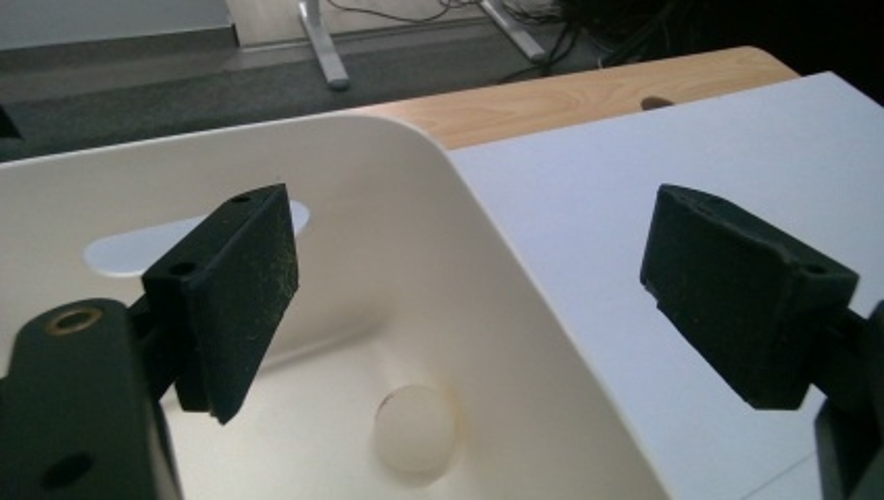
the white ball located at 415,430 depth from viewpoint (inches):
9
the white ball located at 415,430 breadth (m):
0.04
